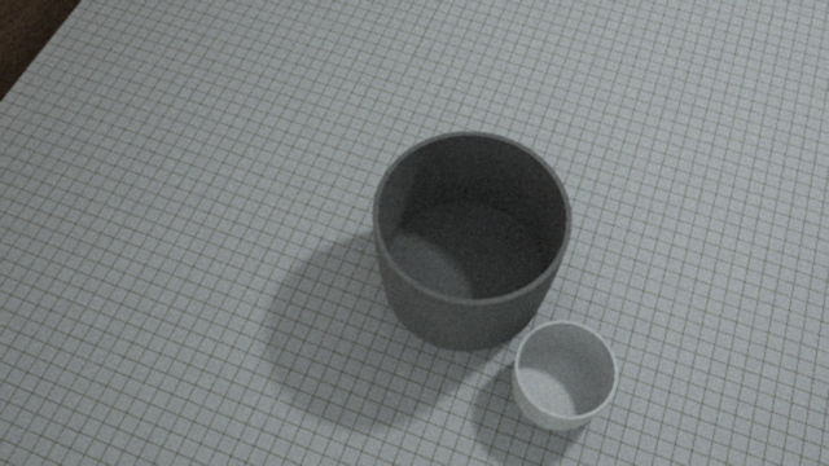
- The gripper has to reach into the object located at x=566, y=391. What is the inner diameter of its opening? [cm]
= 4.9
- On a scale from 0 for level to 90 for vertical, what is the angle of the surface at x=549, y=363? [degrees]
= 0
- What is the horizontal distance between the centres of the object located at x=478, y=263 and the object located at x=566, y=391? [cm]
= 8.3
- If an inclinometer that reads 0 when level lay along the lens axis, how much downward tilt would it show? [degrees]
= 62
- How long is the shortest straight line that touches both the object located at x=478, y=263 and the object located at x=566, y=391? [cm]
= 0.8
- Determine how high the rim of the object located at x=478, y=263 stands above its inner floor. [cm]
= 6.6
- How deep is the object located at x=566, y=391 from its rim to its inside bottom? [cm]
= 3.0
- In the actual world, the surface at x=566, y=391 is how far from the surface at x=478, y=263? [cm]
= 8.7
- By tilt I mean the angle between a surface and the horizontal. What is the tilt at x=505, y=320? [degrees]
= 88
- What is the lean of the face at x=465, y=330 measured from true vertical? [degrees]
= 2
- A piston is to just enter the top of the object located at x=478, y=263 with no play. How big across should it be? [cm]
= 9.5
